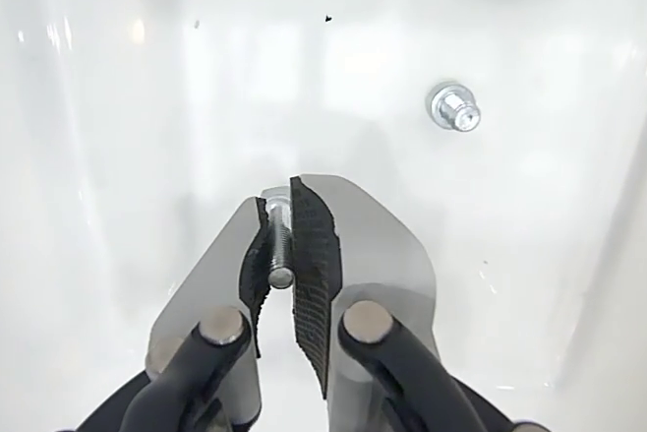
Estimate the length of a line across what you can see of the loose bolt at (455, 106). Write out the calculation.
True size: about 1.5 cm
Opposite edges: (429, 101), (479, 111)
Apparent size = sqrt((479 - 429)^2 + (111 - 101)^2) = 51 px
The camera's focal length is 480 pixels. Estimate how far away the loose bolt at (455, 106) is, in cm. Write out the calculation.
Distance from the camera = focal length * true size / apparent size = 480 * 1.5 / 51 = 14.1 cm
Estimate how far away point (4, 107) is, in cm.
14.7
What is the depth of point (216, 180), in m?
0.154
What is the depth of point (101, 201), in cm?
16.0
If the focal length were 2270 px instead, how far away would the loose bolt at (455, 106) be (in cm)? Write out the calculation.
Distance from the camera = focal length * true size / apparent size = 2270 * 1.5 / 51 = 66.8 cm
